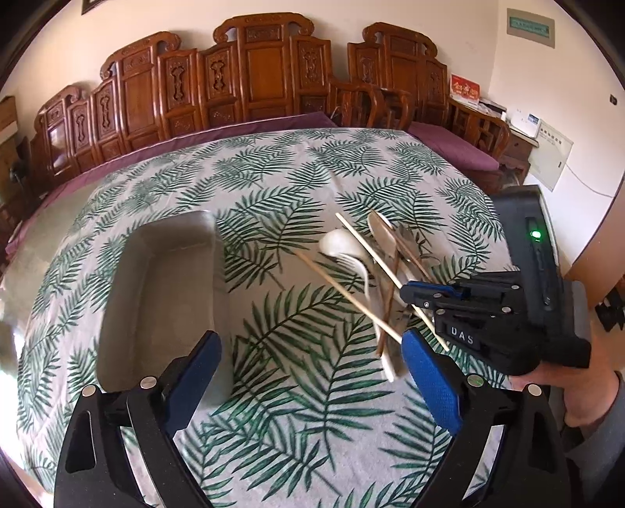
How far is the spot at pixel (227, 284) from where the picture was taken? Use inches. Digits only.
10.1
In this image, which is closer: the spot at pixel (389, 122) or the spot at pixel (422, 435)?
spot at pixel (422, 435)
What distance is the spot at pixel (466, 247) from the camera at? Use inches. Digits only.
12.0
